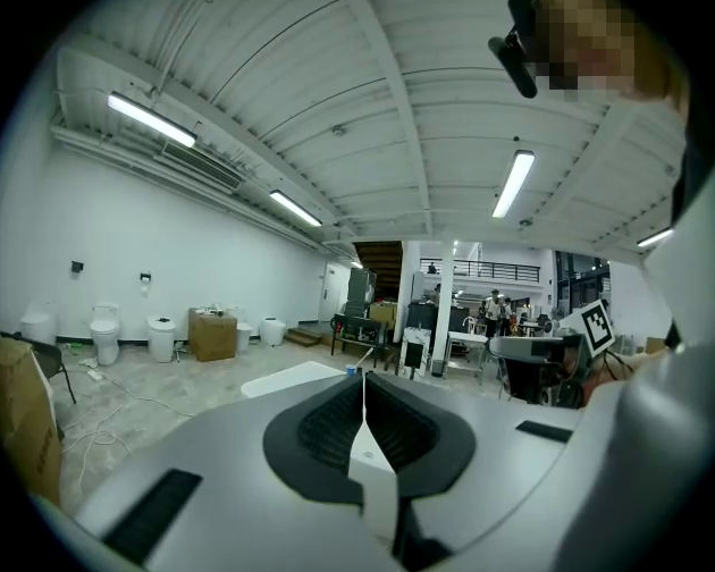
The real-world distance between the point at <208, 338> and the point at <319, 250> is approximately 361 cm.
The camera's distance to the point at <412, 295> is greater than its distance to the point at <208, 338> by 258 cm.
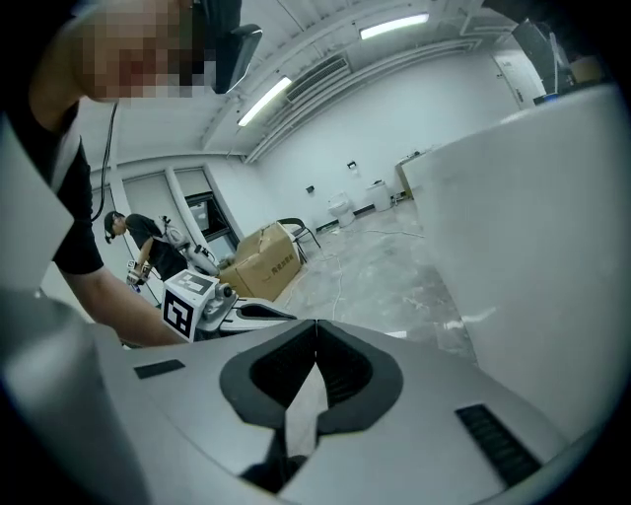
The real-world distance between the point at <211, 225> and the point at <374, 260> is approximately 336 cm.
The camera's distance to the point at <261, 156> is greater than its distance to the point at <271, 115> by 100 cm.
